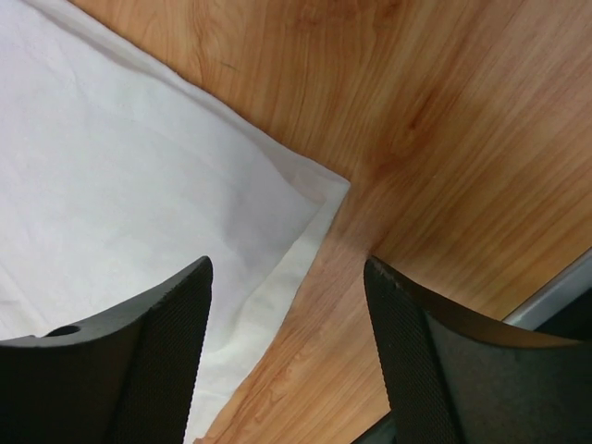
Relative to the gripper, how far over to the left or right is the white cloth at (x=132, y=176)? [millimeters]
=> Left by 74 millimeters
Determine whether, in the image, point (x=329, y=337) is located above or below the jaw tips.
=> Below
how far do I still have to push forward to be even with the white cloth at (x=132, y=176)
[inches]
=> 1.7 inches
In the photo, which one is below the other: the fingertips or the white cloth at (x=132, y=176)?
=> The fingertips
